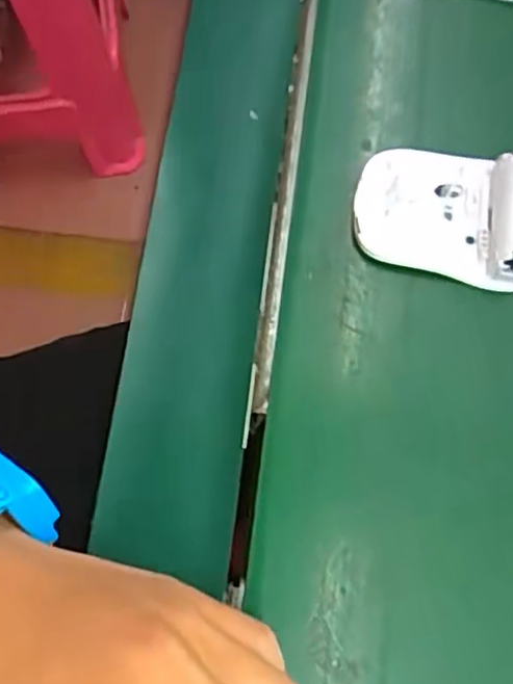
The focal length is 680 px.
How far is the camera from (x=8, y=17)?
4.240 feet

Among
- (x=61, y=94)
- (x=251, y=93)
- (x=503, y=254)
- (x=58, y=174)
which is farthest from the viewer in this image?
(x=58, y=174)

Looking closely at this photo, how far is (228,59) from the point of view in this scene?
0.310 meters

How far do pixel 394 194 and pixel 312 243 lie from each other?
0.039m

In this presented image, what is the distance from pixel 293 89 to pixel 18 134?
88.4cm

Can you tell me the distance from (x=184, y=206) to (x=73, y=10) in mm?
751

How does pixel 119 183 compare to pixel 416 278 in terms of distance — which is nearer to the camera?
pixel 416 278

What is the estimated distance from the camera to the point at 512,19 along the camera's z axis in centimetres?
32.5

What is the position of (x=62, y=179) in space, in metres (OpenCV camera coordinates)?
(-0.332, -0.280, 1.183)

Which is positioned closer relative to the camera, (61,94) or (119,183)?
(61,94)

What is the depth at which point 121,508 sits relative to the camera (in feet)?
0.842

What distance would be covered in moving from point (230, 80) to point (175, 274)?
0.103 metres

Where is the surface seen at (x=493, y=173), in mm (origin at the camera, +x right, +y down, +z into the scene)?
(102, -73, 292)

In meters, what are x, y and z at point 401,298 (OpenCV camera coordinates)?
(0.060, -0.018, 0.280)

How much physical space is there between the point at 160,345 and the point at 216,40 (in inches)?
6.04

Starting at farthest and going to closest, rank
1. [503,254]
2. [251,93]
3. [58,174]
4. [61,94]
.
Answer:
1. [58,174]
2. [61,94]
3. [251,93]
4. [503,254]

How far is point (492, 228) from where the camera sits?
0.283 metres

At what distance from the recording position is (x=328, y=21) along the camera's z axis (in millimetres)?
328

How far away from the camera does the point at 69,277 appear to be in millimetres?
1198

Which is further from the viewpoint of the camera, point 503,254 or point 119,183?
point 119,183

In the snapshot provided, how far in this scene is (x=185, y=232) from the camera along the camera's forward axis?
27.1 cm

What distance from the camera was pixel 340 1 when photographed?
0.331 m

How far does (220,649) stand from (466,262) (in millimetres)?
180
